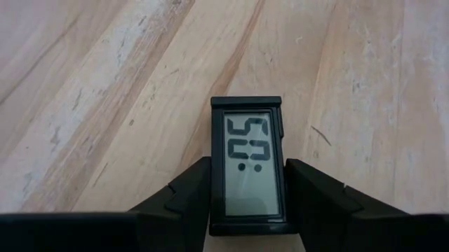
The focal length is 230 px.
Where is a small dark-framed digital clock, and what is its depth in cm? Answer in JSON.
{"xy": [248, 205], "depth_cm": 9.0}
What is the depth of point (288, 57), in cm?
13.7
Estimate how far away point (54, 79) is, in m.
0.127
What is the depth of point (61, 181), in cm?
10.7
